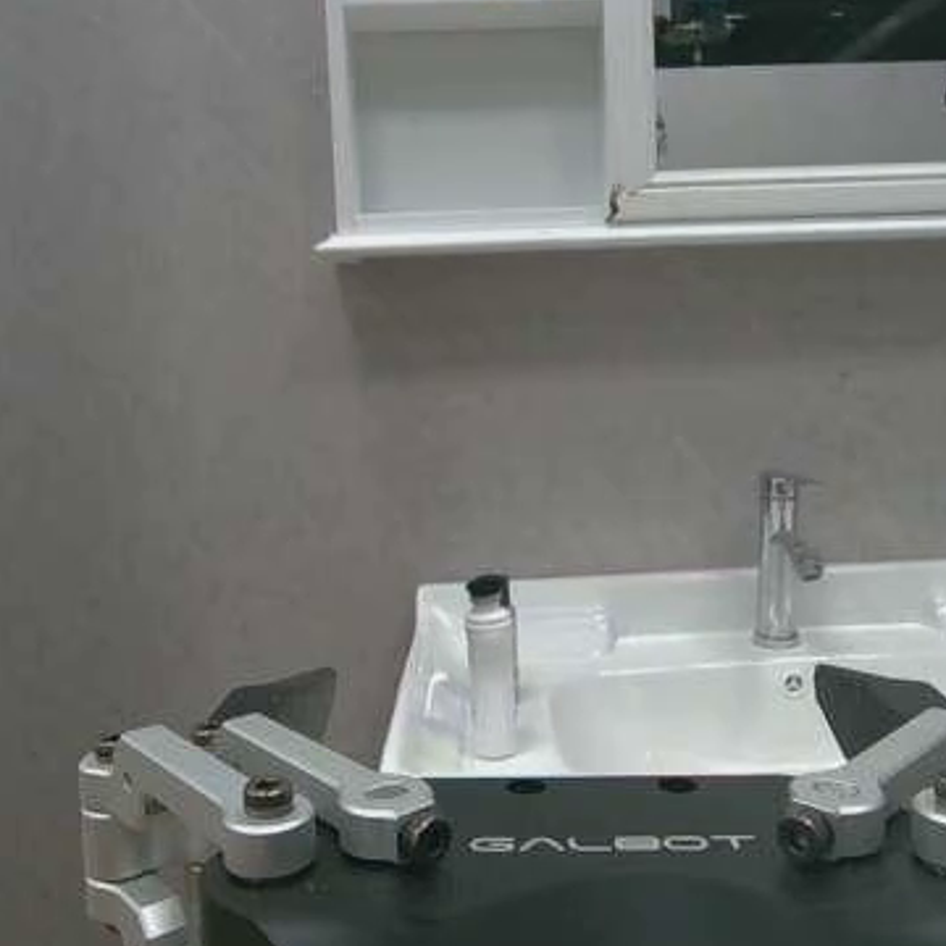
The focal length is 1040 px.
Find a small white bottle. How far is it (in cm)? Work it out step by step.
Position in the image: (495, 653)
Edge pixels: (490, 576), (494, 757)
Size in the image = √((494 − 490)² + (757 − 576)²) = 181 px
Physical size ≈ 13.7 cm
Depth = focal length × physical size / size in the image = 1040 × 13.7 / 181 = 78.7 cm
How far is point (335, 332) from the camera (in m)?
1.02
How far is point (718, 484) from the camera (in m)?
1.06
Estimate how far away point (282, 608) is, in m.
1.04
